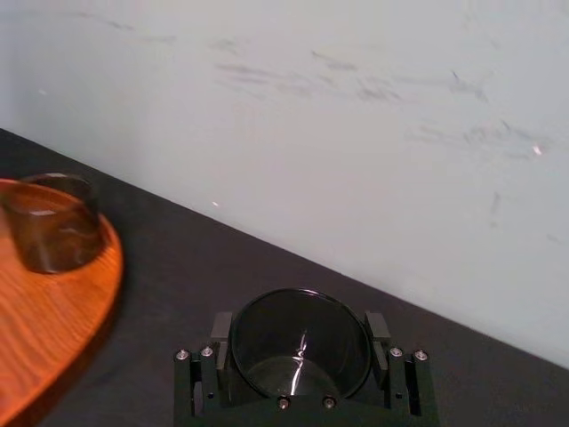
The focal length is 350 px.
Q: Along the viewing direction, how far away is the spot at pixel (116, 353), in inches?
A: 9.6 in
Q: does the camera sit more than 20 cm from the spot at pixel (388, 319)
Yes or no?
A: Yes
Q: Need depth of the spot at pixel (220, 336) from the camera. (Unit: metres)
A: 0.159 m
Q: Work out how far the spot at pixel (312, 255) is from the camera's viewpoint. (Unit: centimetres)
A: 37.5 cm
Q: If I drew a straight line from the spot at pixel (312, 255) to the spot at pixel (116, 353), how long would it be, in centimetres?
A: 20.5 cm
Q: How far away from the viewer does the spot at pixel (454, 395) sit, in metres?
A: 0.255 m
